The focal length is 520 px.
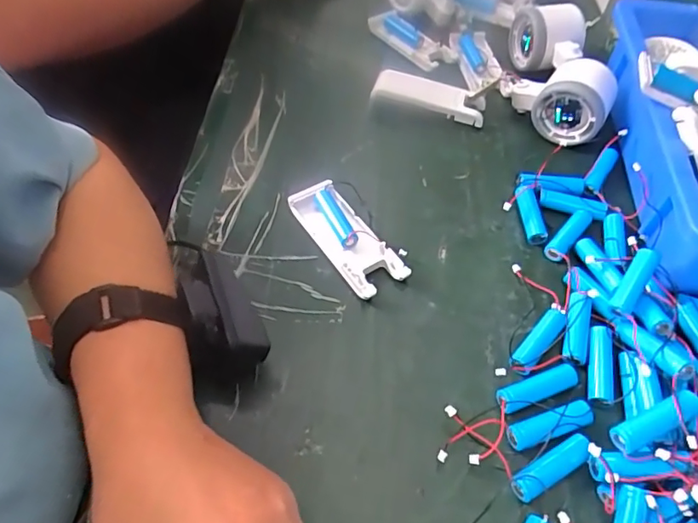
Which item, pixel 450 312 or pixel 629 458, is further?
pixel 450 312

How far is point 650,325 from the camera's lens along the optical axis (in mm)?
323

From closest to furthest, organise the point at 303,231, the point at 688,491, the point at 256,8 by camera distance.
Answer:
the point at 688,491
the point at 303,231
the point at 256,8

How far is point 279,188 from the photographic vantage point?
16.22 inches

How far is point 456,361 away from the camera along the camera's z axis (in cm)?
33.1

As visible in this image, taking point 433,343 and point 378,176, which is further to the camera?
point 378,176

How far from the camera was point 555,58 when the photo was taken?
0.479 metres

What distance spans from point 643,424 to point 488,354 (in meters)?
0.093

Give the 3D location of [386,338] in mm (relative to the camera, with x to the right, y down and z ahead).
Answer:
(24, 50, 339)

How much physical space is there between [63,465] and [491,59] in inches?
18.54

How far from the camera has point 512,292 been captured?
36.2cm

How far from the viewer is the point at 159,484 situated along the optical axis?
0.692ft

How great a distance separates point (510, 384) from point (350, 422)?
0.325 ft

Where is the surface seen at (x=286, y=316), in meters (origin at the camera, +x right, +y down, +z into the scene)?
(-0.042, 0.037, 0.348)

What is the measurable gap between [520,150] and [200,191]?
274 millimetres

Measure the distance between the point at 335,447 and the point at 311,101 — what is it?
13.73 inches

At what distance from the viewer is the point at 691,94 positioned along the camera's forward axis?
0.351 metres

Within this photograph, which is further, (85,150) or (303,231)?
(303,231)

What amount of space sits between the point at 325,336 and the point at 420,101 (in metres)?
0.252

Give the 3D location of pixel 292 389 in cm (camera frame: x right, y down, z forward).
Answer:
(-3.4, 7.8, 31.8)

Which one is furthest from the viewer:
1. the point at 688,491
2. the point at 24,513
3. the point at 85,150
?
the point at 85,150

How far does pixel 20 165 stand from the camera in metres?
0.251

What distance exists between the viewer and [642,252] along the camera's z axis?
339mm
